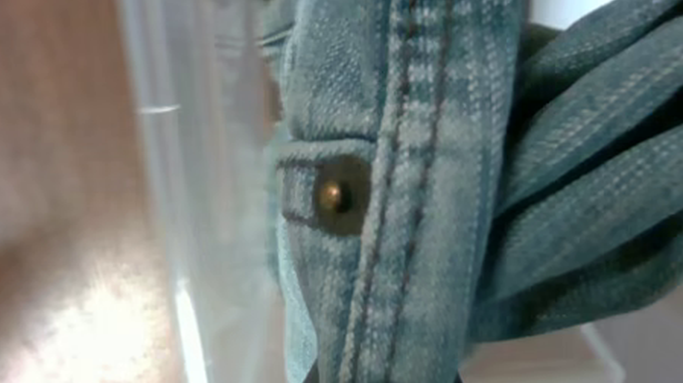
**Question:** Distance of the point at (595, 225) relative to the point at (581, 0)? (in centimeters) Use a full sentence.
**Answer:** The distance of the point at (581, 0) from the point at (595, 225) is about 22.6 centimeters.

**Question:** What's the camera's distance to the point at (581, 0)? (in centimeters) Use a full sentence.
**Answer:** In camera coordinates, the point at (581, 0) has a depth of 25.9 centimeters.

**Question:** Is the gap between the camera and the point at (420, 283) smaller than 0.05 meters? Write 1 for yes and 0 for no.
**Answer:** 0

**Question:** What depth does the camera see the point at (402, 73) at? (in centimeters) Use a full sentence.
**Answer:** The camera is separated from the point at (402, 73) by 8.0 centimeters.

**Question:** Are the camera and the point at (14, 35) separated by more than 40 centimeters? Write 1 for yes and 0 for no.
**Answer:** 0

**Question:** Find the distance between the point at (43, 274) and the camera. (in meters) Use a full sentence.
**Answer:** Looking through the camera, the point at (43, 274) is about 0.285 meters away.

